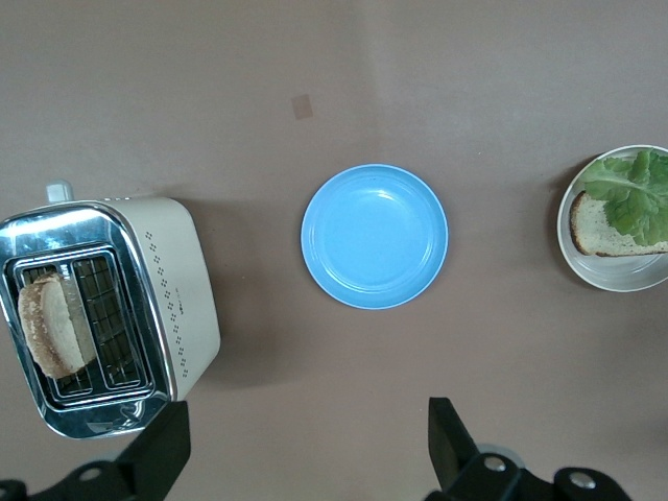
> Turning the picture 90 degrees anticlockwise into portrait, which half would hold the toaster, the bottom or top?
Bottom
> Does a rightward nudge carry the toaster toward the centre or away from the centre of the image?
Toward the centre
